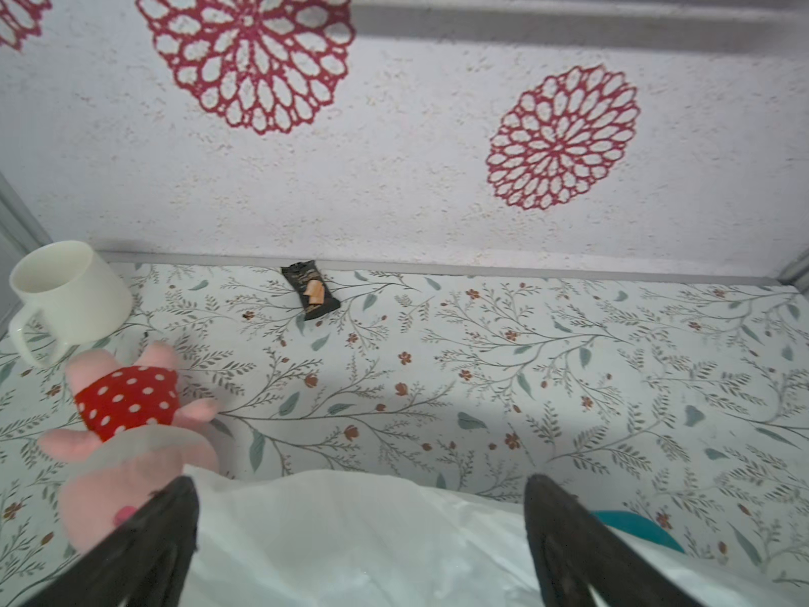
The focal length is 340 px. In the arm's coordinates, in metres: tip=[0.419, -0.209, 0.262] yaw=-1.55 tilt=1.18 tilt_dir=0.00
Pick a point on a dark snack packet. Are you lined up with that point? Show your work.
Dark snack packet: pixel (303, 276)
Going straight down, the gripper lands at: (358, 573)
Error right in the picture: about -0.079 m
Error up in the picture: about 0.300 m
Picture right, in the arm's axes = (cos(yaw), sin(yaw)) = (cos(-1.55), sin(-1.55)) = (0.021, -1.000)
Picture up, in the arm's axes = (-sin(yaw), cos(yaw)) = (1.000, 0.021)
Move = error right * picture right + error up * picture up = -0.079 * (0.021, -1.000) + 0.300 * (1.000, 0.021) = (0.298, 0.085) m
Goal = tip + move = (0.419, -0.209) + (0.298, 0.085) = (0.717, -0.124) m
Length of the move = sqrt(0.298^2 + 0.085^2) = 0.310 m
Lined up (within 0.02 m)? 0.310 >= 0.02, so no
